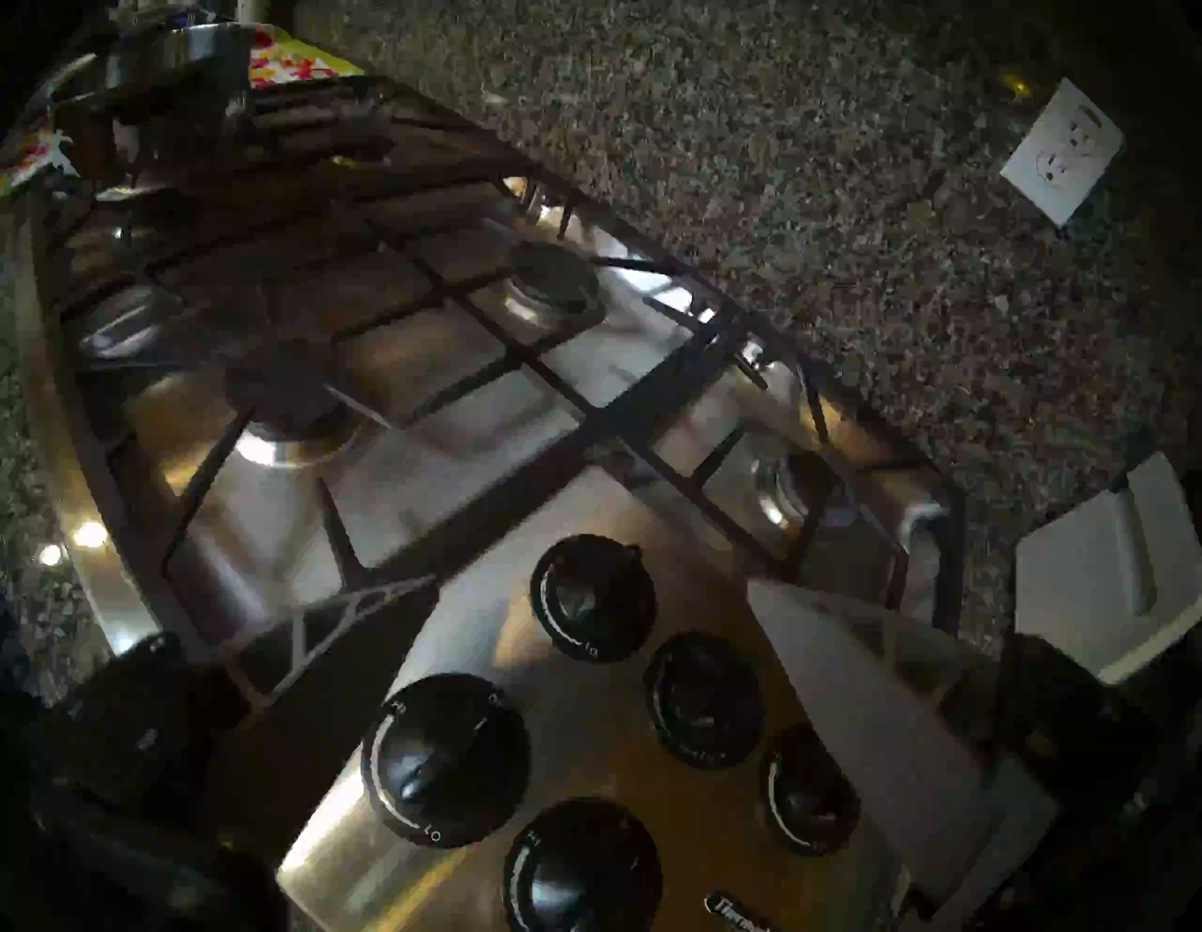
Side to side, the width of one of the black knobs is about 6.9cm.
From the lens, the black knobs are about 17.1cm away.
